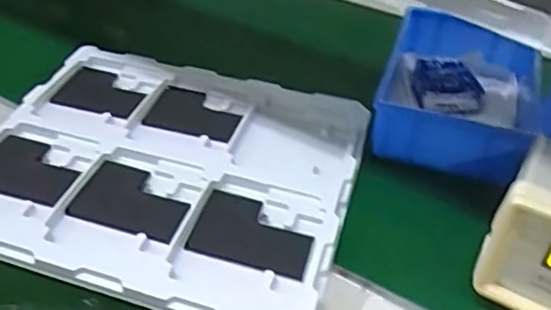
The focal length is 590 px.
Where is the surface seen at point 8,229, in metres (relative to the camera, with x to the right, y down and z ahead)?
(-0.204, 0.057, 0.434)

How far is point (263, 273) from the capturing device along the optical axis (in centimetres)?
42.2

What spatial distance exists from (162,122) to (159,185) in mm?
95

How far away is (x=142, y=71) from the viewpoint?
618 millimetres

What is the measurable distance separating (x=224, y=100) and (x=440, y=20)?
0.247 metres

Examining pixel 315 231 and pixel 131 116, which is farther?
pixel 131 116

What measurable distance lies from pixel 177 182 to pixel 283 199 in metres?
0.090

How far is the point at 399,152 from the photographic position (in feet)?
1.724

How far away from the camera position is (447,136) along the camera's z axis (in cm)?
51.0

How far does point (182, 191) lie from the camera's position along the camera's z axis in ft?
1.592

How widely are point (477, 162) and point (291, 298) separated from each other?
0.698 ft

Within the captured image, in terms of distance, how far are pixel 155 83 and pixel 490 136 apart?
1.059ft

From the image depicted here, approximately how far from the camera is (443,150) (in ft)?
1.690

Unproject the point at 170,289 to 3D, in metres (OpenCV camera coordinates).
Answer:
(-0.072, 0.092, 0.397)

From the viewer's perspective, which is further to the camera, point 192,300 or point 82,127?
point 82,127

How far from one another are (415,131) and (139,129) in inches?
9.80

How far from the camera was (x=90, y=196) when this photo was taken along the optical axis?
47.6 cm

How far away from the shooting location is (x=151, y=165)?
50.2cm

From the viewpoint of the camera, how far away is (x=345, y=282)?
1.412 feet

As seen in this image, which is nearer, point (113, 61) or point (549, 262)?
point (549, 262)

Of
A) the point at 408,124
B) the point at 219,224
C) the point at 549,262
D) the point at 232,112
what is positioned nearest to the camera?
the point at 549,262

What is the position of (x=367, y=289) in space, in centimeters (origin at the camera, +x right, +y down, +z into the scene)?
(6.5, 9.7, 42.8)

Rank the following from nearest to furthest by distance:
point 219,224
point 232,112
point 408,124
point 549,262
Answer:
point 549,262, point 219,224, point 408,124, point 232,112
